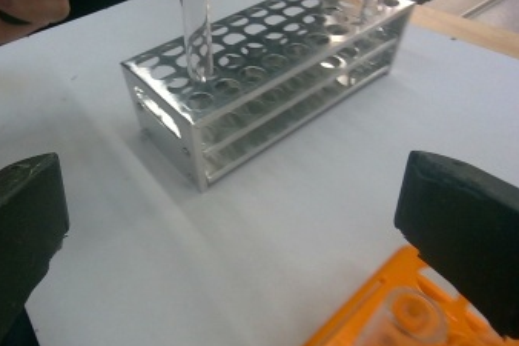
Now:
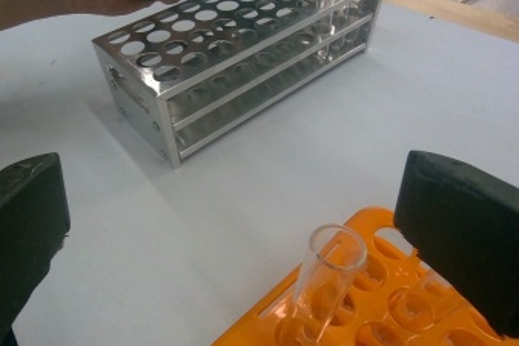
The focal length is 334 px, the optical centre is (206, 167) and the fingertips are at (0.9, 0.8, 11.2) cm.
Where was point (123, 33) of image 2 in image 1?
[151, 55]
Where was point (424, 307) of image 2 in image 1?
out of view
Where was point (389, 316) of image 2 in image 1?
out of view
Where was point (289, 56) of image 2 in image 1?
[316, 80]
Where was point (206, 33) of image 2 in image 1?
[234, 56]
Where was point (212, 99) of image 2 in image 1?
[242, 125]
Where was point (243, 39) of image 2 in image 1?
[273, 64]
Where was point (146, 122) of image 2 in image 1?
[175, 146]
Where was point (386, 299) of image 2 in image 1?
out of view
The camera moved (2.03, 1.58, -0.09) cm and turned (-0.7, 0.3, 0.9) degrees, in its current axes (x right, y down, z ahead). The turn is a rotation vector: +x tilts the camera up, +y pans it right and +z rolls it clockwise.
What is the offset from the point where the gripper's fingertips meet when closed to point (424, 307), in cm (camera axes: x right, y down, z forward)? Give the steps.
Same point in image 1: out of view, so can't triangulate
Depth ~ 13.9 cm
Right of the camera = (x - centre x) * depth / focal length = (424 - 206) * 13.9 / 334 = 9.1 cm
Down from the camera = (y - centre y) * depth / focal length = (307 - 167) * 13.9 / 334 = 5.8 cm
From the fingertips = (right, down, depth) - fingertips = (9.1, 5.8, 13.9) - (0.9, 0.8, 11.2) = (8.2, 5.0, 2.7) cm
Between the fingers? no
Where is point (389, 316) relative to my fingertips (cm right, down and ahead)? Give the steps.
Same point in image 1: out of view, so can't triangulate
Depth ~ 13.7 cm
Right of the camera = (x - centre x) * depth / focal length = (389 - 206) * 13.7 / 334 = 7.5 cm
Down from the camera = (y - centre y) * depth / focal length = (316 - 167) * 13.7 / 334 = 6.1 cm
From the fingertips = (right, down, depth) - fingertips = (7.5, 6.1, 13.7) - (0.9, 0.8, 11.2) = (6.6, 5.3, 2.5) cm
Between the fingers? no
